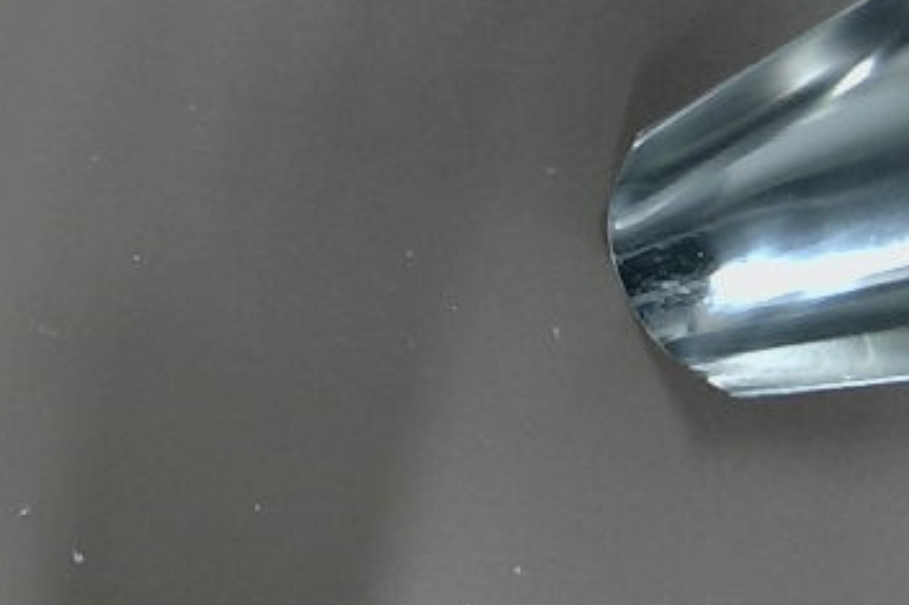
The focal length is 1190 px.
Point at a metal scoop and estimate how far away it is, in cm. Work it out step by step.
Pixel: (879, 207)
Edges: (853, 6), (898, 379)
Apparent size = sqrt((898 - 853)^2 + (379 - 6)^2) = 376 px
Real size: about 9.1 cm
Distance from the camera = focal length * real size / apparent size = 1190 * 9.1 / 376 = 28.8 cm
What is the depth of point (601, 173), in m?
0.314
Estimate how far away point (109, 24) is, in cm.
33.2
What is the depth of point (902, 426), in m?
0.301
